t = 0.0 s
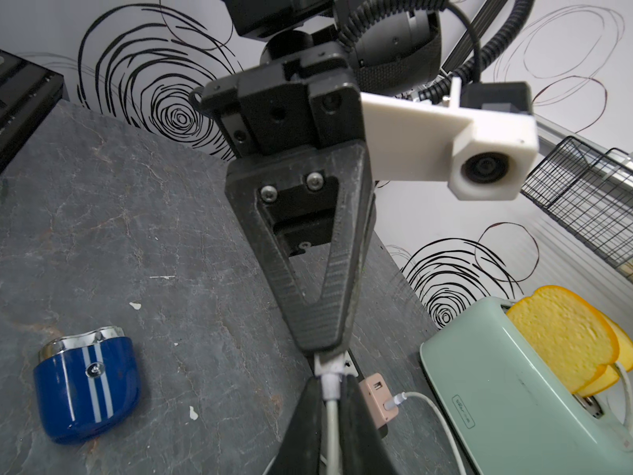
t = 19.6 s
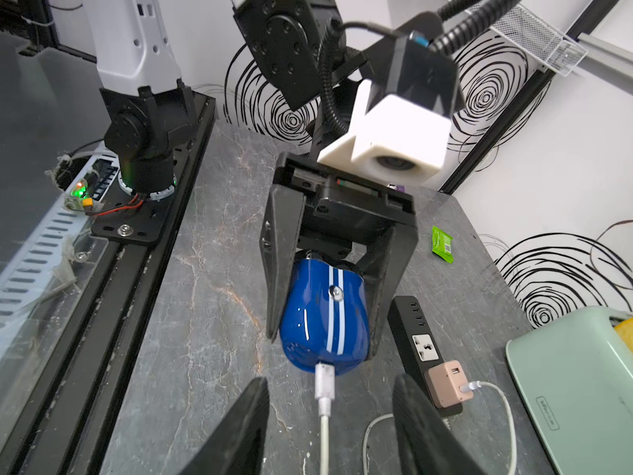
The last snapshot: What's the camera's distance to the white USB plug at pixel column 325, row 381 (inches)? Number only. 5.4
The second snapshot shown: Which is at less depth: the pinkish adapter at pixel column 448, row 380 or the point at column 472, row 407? pinkish adapter at pixel column 448, row 380
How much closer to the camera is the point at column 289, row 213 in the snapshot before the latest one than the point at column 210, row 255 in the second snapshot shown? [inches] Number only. 10.0
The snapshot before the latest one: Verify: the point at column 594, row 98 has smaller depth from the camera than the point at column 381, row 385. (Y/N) N.
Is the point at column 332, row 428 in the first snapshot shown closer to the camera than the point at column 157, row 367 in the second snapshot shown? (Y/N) Y.
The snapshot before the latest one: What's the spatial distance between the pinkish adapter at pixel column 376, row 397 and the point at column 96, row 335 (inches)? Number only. 9.8
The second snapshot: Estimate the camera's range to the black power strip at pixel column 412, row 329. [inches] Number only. 15.3
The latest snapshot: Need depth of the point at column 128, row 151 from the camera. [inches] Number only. 12.5
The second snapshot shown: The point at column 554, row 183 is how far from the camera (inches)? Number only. 22.9
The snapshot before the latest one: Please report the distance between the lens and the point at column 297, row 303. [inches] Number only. 3.9
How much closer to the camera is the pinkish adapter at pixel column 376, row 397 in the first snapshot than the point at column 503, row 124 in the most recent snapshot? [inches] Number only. 17.2
